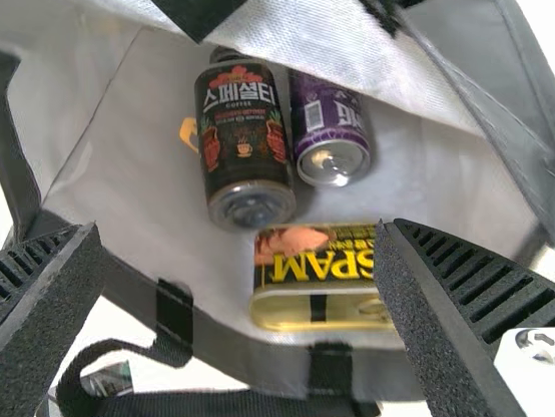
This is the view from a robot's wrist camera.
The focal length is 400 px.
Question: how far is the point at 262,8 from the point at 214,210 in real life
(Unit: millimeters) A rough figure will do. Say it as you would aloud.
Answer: One hundred fifty-one millimetres

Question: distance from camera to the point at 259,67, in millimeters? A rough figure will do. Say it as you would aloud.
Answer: Three hundred eight millimetres

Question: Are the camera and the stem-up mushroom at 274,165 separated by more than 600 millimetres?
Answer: Not visible

